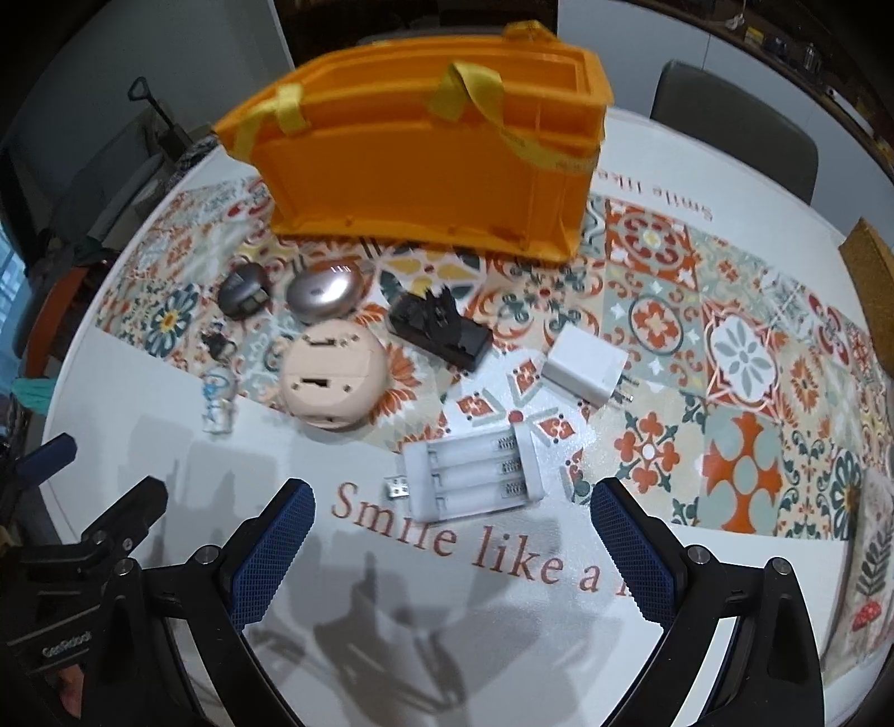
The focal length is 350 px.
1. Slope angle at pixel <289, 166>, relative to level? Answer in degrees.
79
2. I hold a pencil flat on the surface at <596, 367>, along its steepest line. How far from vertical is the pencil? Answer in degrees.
87
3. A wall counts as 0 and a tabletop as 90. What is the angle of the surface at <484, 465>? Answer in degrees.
86
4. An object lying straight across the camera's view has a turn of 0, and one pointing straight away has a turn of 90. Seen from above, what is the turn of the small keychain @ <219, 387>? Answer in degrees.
63
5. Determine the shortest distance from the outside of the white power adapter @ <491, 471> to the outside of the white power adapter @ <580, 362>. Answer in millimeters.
34
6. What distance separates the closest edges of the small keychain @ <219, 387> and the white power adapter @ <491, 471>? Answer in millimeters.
131
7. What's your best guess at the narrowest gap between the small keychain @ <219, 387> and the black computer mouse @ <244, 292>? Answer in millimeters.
16
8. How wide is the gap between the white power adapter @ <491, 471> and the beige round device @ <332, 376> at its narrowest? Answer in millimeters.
30
